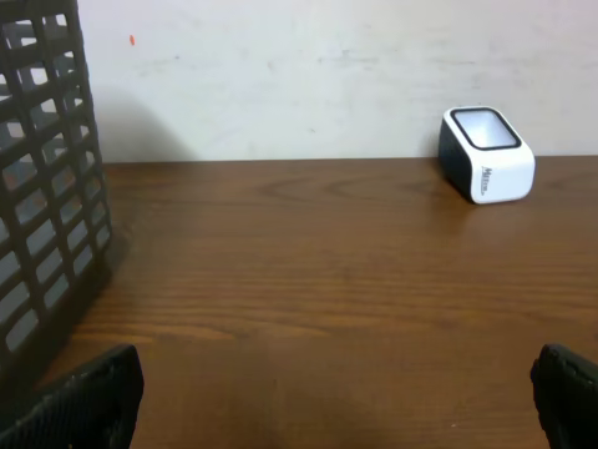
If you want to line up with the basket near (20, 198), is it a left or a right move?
Going by the photo, left.
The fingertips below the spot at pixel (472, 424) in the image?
No.
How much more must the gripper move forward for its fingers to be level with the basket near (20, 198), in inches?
Approximately 5.8 inches.
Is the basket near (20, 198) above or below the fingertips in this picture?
The basket near (20, 198) appears above the fingertips in the picture.
